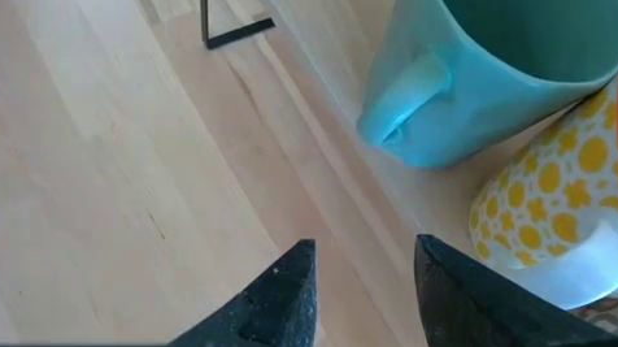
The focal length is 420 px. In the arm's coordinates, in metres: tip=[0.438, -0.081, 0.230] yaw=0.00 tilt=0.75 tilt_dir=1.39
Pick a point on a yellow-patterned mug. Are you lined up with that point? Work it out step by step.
Yellow-patterned mug: pixel (604, 212)
Going straight down, the gripper lands at: (281, 330)
Error right in the picture ~ 0.082 m
Error up in the picture ~ 0.021 m
Picture right, in the arm's axes = (cos(yaw), sin(yaw)) = (cos(0.00), sin(0.00)) = (1.000, 0.000)
Picture up, in the arm's axes = (-sin(yaw), cos(yaw)) = (0.000, 1.000)
Move = error right * picture right + error up * picture up = 0.082 * (1.000, 0.000) + 0.021 * (0.000, 1.000) = (0.082, 0.021) m
New position = tip + move = (0.438, -0.081) + (0.082, 0.021) = (0.520, -0.060) m
Distance to move = sqrt(0.082**2 + 0.021**2) = 0.085 m
Lined up (within 0.02 m)? 0.085 >= 0.02, so no
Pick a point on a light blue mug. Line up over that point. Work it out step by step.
Light blue mug: pixel (509, 38)
Going straight down, the gripper lands at: (281, 330)
Error right in the picture ~ 0.087 m
Error up in the picture ~ 0.121 m
Picture right, in the arm's axes = (cos(yaw), sin(yaw)) = (cos(0.00), sin(0.00)) = (1.000, 0.000)
Picture up, in the arm's axes = (-sin(yaw), cos(yaw)) = (0.000, 1.000)
Move = error right * picture right + error up * picture up = 0.087 * (1.000, 0.000) + 0.121 * (0.000, 1.000) = (0.087, 0.121) m
New position = tip + move = (0.438, -0.081) + (0.087, 0.121) = (0.525, 0.040) m
Distance to move = sqrt(0.087**2 + 0.121**2) = 0.149 m
Lined up before moving (within 0.02 m)? 0.149 >= 0.02, so no
